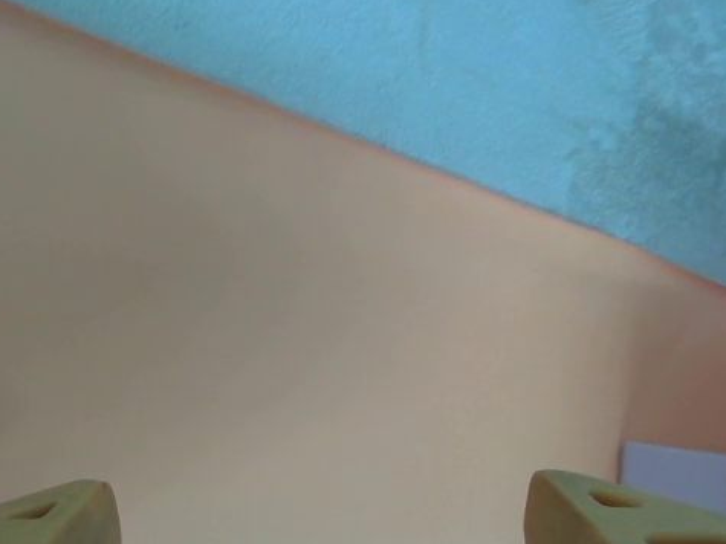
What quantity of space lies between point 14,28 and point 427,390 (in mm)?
129

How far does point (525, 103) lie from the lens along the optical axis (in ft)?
0.645

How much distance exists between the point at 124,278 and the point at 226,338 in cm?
2.6

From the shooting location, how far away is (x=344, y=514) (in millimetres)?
145

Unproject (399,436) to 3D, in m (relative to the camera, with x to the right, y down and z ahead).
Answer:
(0.009, 0.043, 0.156)

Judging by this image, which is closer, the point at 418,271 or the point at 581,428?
the point at 418,271

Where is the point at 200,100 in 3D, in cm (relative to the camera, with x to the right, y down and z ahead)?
(-3.7, -3.9, 13.5)

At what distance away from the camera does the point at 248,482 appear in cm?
13.2

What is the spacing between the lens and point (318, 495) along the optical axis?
0.141 metres

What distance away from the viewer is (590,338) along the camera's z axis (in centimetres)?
20.3

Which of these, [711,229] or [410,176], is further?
[711,229]

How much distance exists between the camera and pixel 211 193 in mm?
134

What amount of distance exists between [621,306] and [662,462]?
5.2 centimetres

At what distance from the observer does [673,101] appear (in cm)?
24.6

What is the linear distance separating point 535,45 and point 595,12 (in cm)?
3.8

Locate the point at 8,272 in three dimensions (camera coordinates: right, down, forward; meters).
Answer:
(-0.068, 0.000, 0.109)

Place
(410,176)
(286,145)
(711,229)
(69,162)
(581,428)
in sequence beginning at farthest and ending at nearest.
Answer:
(711,229)
(581,428)
(410,176)
(286,145)
(69,162)

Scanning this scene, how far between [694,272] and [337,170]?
0.164 m

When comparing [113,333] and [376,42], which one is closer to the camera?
[113,333]

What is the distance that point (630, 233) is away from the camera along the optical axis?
22.1 centimetres

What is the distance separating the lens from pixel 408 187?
166 mm

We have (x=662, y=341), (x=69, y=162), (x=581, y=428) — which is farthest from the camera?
(x=662, y=341)

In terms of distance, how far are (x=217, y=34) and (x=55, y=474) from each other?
0.103 m
